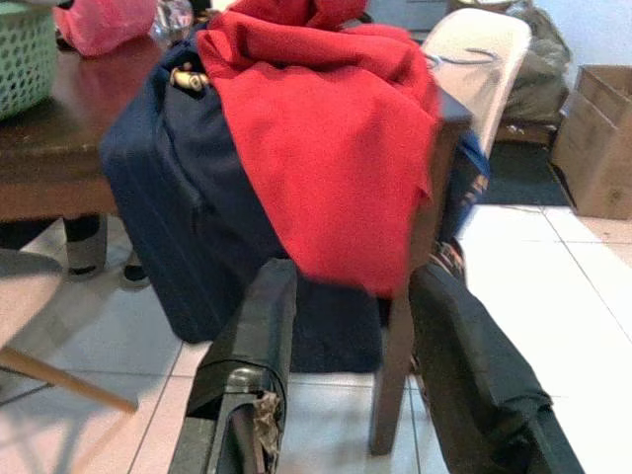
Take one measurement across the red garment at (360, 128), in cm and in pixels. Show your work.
Real size ≈ 16.7 cm
Edges: (247, 174), (438, 98)
Apparent size = sqrt((438 - 247)^2 + (174 - 98)^2) = 206 px
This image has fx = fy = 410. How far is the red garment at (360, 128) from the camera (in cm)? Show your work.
Depth = focal length * real size / apparent size = 410 * 16.7 / 206 = 33.2 cm
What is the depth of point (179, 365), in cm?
98.0
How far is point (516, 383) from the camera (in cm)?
6.5
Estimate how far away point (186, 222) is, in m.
0.36
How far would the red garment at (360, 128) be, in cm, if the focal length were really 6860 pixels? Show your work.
Depth = focal length * real size / apparent size = 6860 * 16.7 / 206 = 556.1 cm
